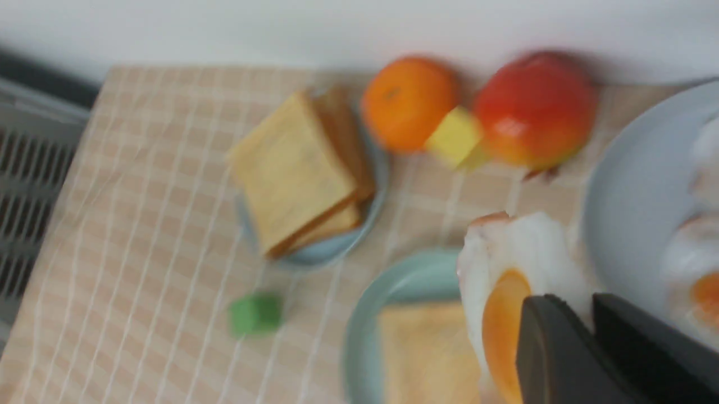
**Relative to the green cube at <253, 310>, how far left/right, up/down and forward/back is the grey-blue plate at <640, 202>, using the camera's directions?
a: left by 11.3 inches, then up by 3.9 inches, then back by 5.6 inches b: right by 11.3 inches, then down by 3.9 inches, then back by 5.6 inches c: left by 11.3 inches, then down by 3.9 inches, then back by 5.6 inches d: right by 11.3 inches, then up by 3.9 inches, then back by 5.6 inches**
d

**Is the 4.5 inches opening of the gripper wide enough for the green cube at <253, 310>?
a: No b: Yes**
b

